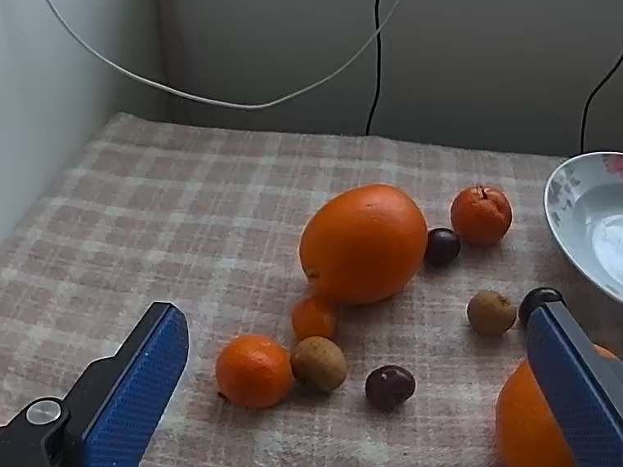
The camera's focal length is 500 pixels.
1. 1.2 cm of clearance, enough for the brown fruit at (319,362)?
No.
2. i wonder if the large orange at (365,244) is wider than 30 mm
Yes.
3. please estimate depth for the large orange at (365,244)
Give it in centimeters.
26.3 cm.
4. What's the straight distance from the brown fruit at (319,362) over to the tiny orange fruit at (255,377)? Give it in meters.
0.033 m.
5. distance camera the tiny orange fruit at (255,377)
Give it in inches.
8.5 in.
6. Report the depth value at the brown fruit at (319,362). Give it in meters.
0.233 m.
